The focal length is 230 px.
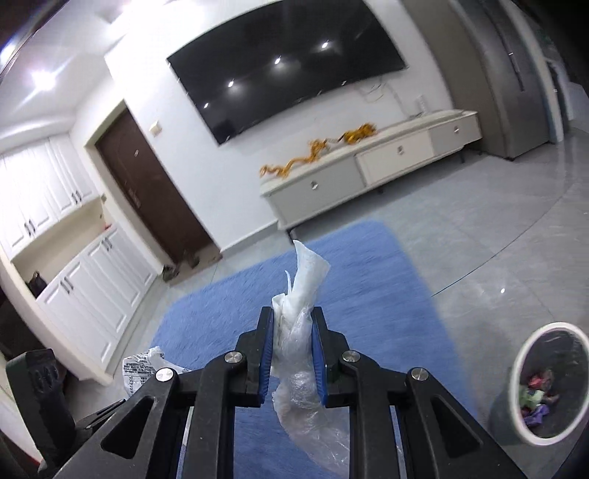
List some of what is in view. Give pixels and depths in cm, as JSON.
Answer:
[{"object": "rug", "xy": [368, 280], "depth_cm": 30.7}, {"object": "printed wrapper", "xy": [142, 368], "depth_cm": 15.3}]

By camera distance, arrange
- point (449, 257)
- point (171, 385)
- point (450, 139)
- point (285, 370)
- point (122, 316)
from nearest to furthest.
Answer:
point (171, 385)
point (285, 370)
point (449, 257)
point (450, 139)
point (122, 316)

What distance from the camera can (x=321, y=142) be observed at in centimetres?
138.6

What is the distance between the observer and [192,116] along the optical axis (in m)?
1.299

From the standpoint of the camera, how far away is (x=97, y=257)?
62.75 inches

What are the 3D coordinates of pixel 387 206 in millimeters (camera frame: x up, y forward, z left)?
(321, 1344, -623)

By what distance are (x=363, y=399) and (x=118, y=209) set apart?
2.766 m

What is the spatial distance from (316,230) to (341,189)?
332mm

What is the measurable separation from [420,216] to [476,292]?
1.985 feet

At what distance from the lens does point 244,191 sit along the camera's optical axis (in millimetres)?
1637

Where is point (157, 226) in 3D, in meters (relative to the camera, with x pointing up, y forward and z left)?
(0.353, 2.328, 1.580)

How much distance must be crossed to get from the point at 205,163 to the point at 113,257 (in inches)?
55.77

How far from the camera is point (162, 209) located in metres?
2.232

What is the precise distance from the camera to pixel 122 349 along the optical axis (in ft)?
4.919

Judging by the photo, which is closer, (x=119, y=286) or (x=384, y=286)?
(x=384, y=286)

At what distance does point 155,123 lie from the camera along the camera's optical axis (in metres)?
1.279

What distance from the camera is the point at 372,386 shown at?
0.209 ft

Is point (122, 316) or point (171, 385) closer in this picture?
point (171, 385)
